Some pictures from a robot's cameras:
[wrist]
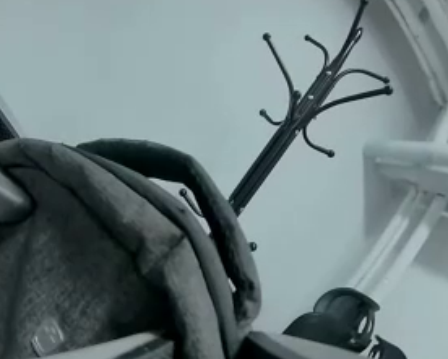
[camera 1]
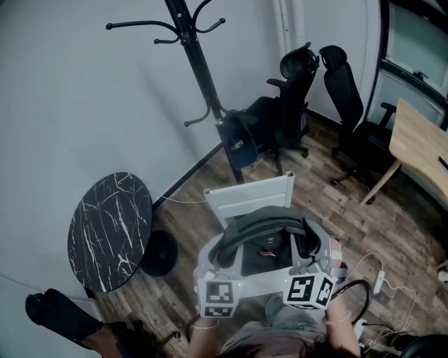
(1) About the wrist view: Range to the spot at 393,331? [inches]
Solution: Looks like 46.6 inches.
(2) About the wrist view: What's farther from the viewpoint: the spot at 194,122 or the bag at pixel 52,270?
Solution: My answer is the spot at 194,122.
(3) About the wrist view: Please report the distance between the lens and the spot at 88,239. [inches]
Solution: It's roughly 4.5 inches from the lens.
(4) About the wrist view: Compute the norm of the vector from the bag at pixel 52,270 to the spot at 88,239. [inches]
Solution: The distance is about 1.2 inches.
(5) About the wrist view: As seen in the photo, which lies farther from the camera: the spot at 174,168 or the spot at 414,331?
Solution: The spot at 414,331, it's more distant.
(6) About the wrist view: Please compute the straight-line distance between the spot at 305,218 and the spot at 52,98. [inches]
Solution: Around 65.7 inches.
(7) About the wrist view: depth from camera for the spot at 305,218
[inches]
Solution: The camera is 63.3 inches from the spot at 305,218.
